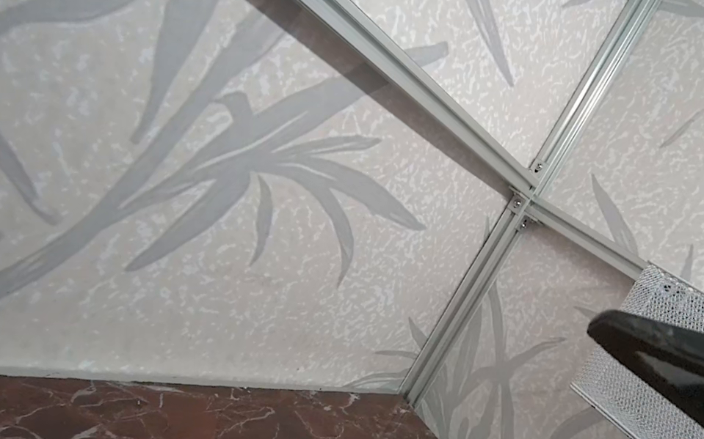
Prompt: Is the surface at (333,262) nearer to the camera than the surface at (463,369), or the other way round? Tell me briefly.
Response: Should be the surface at (333,262).

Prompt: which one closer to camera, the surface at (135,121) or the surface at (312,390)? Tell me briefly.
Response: I'd say the surface at (135,121).

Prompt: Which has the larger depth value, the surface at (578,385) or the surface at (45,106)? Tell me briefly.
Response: It's the surface at (578,385).

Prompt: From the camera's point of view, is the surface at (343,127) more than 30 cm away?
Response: Yes.

